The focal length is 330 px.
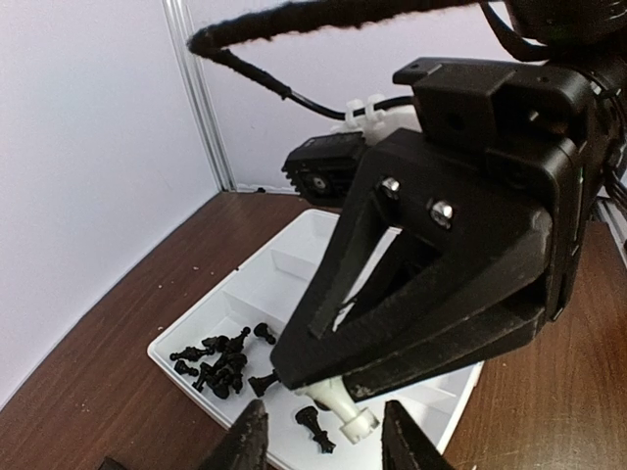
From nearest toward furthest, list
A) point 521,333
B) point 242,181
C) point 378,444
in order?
1. point 521,333
2. point 378,444
3. point 242,181

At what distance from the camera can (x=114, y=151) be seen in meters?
0.454

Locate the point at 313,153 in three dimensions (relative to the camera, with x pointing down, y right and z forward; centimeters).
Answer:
(-4.5, -0.4, 15.8)

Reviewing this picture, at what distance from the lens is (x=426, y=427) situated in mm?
218

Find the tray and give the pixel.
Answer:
(255, 294)

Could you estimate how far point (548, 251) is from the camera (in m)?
0.067

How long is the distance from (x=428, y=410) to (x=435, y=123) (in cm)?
22.4

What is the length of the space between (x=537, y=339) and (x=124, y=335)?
1.527 feet

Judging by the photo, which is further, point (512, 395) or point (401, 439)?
point (512, 395)

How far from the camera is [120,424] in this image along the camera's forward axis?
0.830 feet

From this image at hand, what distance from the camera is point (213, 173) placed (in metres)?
0.676

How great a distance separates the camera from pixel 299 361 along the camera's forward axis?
0.281 feet

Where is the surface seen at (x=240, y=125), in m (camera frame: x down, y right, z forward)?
(-0.237, -0.163, 0.618)

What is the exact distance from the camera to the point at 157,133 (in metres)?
0.529

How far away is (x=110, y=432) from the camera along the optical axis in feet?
0.806

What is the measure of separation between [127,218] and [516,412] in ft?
1.940

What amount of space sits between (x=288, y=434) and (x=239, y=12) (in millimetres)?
613

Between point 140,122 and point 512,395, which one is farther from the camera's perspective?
point 140,122
